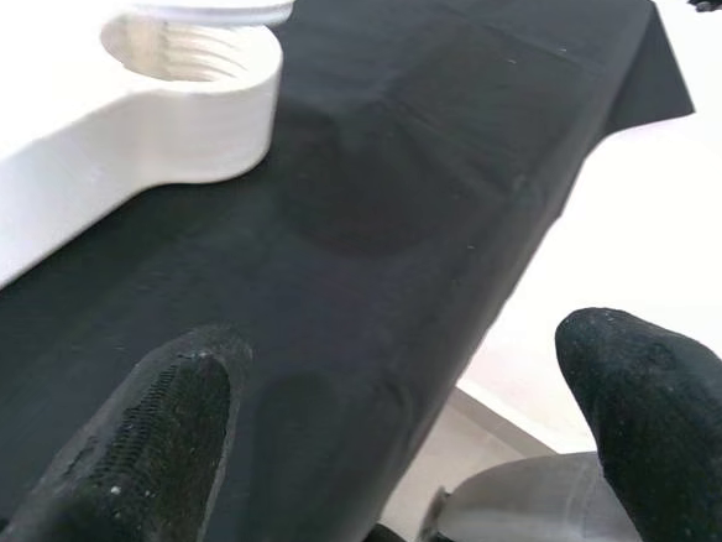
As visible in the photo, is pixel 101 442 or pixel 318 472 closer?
pixel 101 442

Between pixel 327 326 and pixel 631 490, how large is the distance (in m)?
0.12

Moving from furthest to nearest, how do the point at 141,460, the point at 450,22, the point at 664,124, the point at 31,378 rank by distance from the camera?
the point at 664,124, the point at 450,22, the point at 31,378, the point at 141,460

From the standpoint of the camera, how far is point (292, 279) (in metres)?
0.18

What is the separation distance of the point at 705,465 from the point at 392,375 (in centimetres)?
11.5

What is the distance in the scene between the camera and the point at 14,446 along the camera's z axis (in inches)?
5.27

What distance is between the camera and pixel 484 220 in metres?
0.23

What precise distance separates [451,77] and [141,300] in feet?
0.71

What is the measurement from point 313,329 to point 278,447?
41mm

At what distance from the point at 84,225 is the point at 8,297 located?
31 millimetres

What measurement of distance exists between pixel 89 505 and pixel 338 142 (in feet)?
0.66

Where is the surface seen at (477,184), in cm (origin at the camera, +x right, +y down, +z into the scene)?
(5.5, -4.1, 24.1)

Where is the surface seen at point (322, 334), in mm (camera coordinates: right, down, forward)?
(-13, 22, 174)

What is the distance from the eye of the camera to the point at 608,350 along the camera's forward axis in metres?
0.09

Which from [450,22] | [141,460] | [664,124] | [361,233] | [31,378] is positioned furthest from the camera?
[664,124]

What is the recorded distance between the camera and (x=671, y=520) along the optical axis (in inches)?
2.62

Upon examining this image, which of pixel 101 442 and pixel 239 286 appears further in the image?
pixel 239 286

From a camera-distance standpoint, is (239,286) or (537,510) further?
(537,510)

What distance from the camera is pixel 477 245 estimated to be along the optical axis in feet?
0.71

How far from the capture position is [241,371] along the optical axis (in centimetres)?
9.7

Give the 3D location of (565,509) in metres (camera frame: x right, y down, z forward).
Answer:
(0.142, 0.166, 0.349)

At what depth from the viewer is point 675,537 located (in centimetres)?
6.5

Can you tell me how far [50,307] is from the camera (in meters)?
0.16
